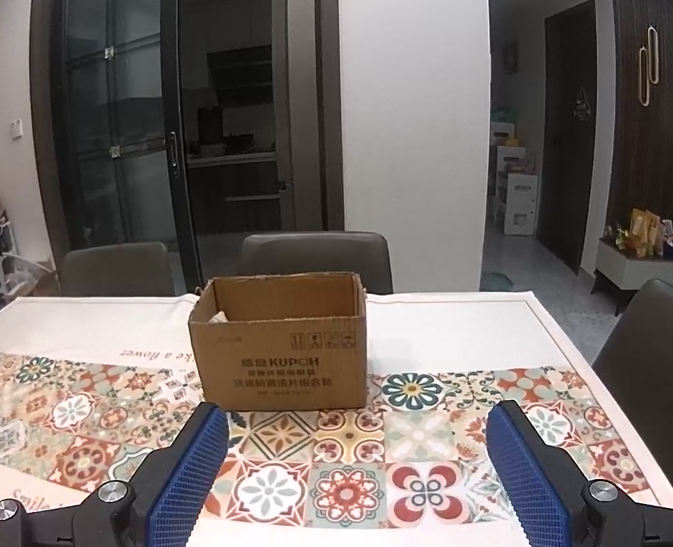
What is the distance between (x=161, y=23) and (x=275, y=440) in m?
1.832

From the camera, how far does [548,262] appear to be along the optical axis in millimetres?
3078

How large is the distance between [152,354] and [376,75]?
1.297 metres

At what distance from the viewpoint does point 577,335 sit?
2.019 metres

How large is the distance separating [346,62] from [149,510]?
165.7cm

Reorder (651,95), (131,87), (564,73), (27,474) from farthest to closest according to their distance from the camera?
(564,73)
(651,95)
(131,87)
(27,474)

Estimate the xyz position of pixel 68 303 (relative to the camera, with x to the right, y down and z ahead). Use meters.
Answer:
(-0.727, 0.072, 0.956)

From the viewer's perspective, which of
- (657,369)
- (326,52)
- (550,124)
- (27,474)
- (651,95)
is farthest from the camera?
(550,124)

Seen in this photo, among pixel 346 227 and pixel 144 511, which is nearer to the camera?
pixel 144 511

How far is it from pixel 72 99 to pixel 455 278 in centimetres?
209.7

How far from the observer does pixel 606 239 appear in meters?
2.315

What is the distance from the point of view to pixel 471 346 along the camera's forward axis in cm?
70.3

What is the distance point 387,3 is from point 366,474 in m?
1.596

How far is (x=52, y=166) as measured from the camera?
175.6 centimetres

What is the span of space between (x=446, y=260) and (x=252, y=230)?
2.396 metres

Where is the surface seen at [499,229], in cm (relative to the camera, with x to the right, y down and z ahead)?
(154.1, -42.9, 373.3)

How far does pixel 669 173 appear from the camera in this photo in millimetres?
2136

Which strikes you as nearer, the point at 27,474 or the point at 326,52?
the point at 27,474

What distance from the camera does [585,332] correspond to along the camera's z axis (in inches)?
80.48

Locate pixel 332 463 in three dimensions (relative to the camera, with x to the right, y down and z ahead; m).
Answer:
(-0.006, 0.233, 0.473)

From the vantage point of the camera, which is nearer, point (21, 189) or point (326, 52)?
point (326, 52)

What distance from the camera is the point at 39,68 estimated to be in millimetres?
1525

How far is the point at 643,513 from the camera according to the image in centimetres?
6.0
